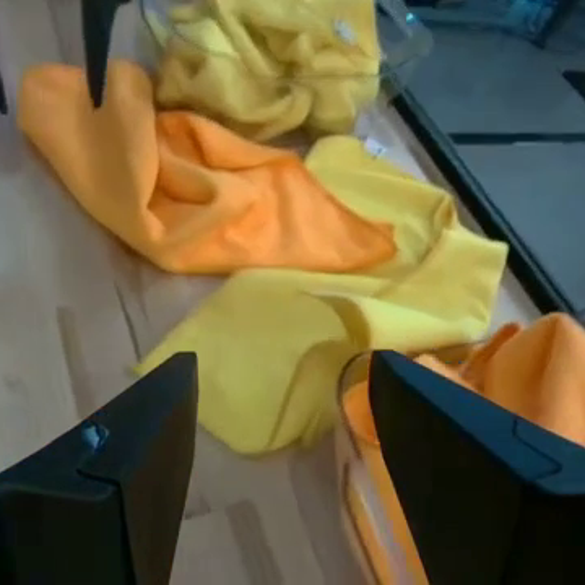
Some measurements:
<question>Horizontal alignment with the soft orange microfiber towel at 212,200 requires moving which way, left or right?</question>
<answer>Left</answer>
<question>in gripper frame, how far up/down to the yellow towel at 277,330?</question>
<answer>4.3 in down</answer>
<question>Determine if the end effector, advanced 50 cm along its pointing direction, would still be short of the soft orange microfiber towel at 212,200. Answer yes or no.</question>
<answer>No</answer>
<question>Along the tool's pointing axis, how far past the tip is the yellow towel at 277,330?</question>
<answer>10.0 in</answer>
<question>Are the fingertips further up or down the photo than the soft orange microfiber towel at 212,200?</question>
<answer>Down</answer>
